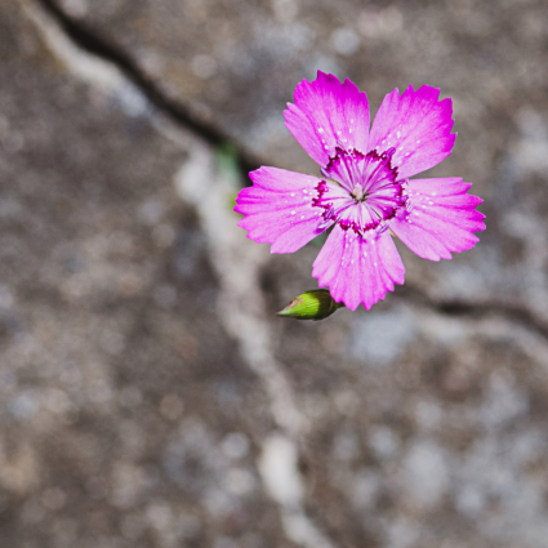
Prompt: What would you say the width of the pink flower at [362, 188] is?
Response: 1.9 centimeters.

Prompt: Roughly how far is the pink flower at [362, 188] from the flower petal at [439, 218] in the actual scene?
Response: 0.7 centimeters.

